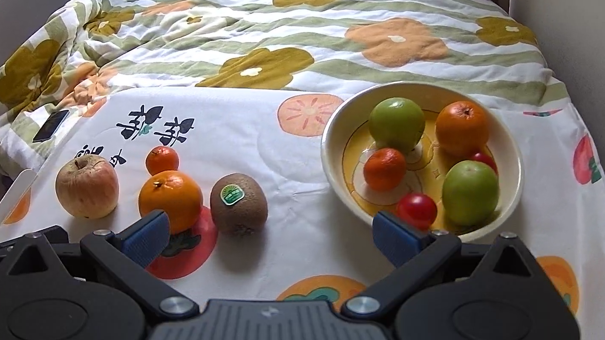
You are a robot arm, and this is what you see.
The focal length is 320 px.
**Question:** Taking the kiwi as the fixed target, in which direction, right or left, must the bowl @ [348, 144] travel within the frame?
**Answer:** left

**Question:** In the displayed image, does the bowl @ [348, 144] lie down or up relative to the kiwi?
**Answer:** up

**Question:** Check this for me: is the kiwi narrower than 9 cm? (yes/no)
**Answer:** Yes

